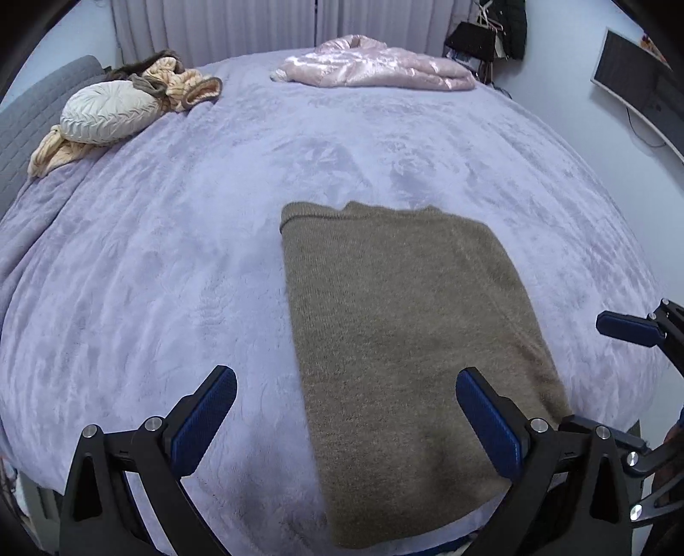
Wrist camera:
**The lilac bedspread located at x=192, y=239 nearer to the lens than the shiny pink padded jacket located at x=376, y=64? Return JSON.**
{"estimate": true}

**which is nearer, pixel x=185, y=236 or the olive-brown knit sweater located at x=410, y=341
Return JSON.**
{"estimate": "olive-brown knit sweater located at x=410, y=341"}

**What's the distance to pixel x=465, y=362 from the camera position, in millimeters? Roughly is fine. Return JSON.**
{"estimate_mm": 171}

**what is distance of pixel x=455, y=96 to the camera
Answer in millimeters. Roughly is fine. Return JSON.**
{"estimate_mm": 582}

